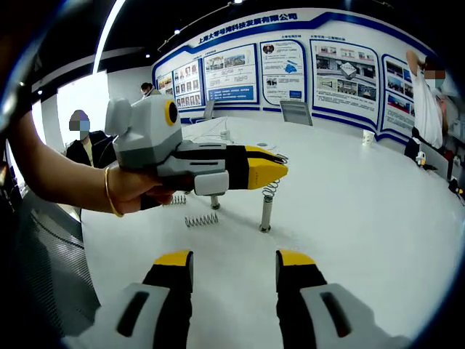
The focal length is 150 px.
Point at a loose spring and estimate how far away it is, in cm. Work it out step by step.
Location: (200, 219)
Edge pixels: (184, 222), (218, 218)
Apparent size = √((218 − 184)² + (222 − 218)²) = 34 px
Actual size ≈ 5.3 cm
Distance = focal length × actual size ÷ apparent size = 150 × 5.3 ÷ 34 = 23.4 cm
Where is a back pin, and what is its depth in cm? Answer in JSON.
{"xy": [214, 202], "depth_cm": 25.4}
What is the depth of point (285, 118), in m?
1.299
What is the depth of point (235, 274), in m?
0.154
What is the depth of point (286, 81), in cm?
174.9
